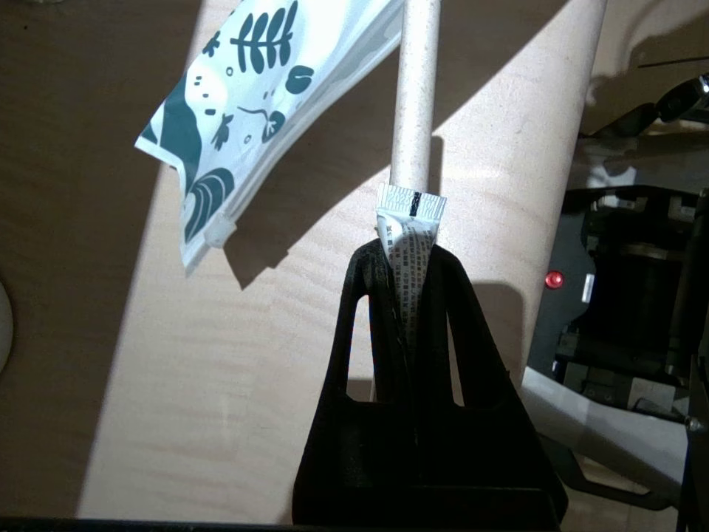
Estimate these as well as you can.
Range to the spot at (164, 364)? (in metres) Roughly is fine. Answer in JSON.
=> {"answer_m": 0.25}
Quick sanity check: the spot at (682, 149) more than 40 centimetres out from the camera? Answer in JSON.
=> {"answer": true}
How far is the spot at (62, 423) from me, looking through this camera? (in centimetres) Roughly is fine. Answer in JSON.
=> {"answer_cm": 26}
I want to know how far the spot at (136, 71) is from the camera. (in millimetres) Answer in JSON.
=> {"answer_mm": 267}
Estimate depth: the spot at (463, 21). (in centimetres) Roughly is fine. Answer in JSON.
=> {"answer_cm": 24}
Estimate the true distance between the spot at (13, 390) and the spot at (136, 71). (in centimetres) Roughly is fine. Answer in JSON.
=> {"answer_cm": 19}
